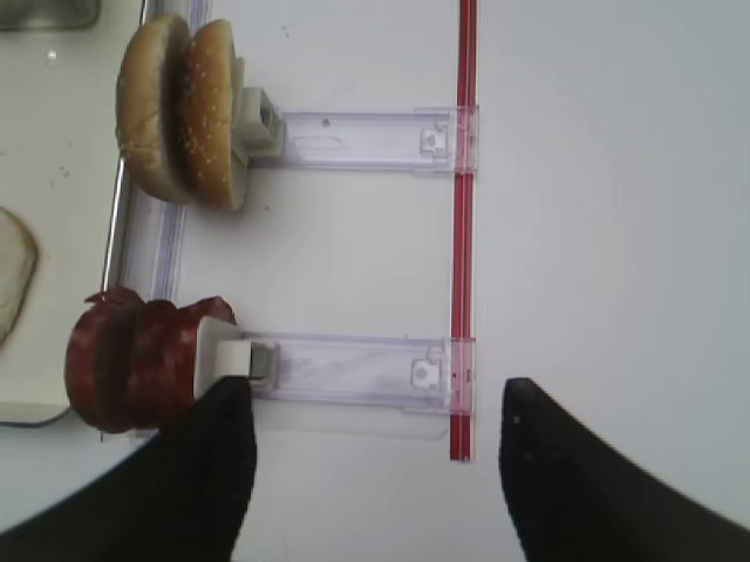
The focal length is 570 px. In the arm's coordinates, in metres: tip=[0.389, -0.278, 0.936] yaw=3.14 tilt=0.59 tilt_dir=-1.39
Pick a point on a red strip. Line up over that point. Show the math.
Red strip: at (462, 430)
Spot straight below the gripper: (415, 397)
Gap right in the picture ~ 0.023 m
Gap up in the picture ~ -0.016 m
Picture right, in the arm's axes = (cos(yaw), sin(yaw)) = (cos(3.14), sin(3.14)) = (-1.000, 0.002)
Picture up, in the arm's axes = (-sin(yaw), cos(yaw)) = (-0.002, -1.000)
Move = gap right * picture right + gap up * picture up = 0.023 * (-1.000, 0.002) + (-0.016) * (-0.002, -1.000) = (-0.023, 0.016) m
Goal = tip + move = (0.389, -0.278) + (-0.023, 0.016) = (0.366, -0.262) m
Length of the move = sqrt((-0.023)**2 + 0.016**2) = 0.028 m
Lined up to begin with (within 0.02 m)? 0.028 >= 0.02, so no
